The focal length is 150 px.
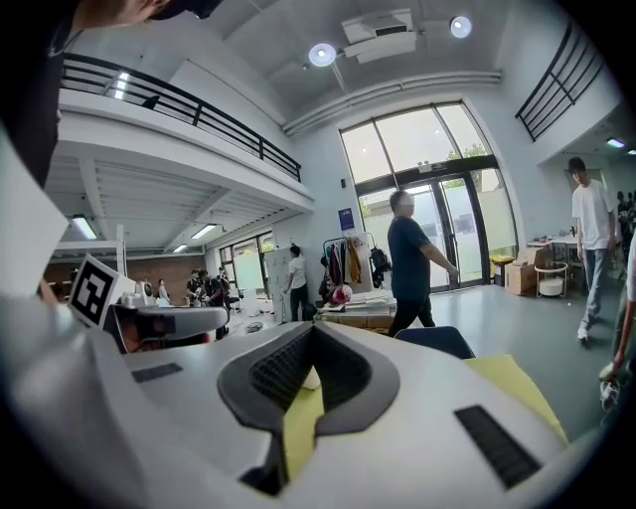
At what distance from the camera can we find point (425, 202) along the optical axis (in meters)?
2.714

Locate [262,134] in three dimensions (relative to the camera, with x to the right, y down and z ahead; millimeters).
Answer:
(-1142, -2499, 2664)

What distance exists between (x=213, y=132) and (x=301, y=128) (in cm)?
255.4

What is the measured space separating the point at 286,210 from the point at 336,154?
189.5 centimetres

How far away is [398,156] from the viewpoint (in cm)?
287.5

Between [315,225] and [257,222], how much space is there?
190.5 cm

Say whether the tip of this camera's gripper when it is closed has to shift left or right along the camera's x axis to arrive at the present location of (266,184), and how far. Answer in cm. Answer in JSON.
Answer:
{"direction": "left", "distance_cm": 78.8}

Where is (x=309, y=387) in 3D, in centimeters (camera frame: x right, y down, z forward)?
(-2.3, 50.4, 44.1)

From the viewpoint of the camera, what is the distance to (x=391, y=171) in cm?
298.1

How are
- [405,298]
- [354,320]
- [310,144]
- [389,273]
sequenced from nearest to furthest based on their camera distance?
1. [405,298]
2. [354,320]
3. [389,273]
4. [310,144]

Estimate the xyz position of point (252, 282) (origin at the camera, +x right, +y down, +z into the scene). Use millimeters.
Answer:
(-2266, 1157, 5108)

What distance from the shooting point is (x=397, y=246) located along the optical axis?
127.5 centimetres

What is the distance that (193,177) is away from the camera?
138.9 centimetres

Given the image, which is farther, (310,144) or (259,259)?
(259,259)

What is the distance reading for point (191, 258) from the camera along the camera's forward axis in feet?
16.834

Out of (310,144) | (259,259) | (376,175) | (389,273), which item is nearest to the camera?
(389,273)

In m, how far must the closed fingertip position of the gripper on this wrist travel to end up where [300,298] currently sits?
3.297

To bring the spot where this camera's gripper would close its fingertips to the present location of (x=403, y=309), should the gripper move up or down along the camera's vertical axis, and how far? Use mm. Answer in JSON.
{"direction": "down", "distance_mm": 504}

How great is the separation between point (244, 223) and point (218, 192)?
2.244 meters

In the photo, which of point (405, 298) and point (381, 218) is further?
point (381, 218)

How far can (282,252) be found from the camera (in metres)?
3.542

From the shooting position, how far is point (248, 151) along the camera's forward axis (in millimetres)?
2319

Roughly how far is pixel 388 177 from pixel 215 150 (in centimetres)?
329.7

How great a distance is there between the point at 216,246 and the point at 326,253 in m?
4.646

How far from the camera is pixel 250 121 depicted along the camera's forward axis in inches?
93.36

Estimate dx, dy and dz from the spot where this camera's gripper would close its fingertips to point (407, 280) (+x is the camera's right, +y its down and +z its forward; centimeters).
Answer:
(83.6, 21.9, 111.1)

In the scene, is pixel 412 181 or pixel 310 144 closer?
pixel 412 181
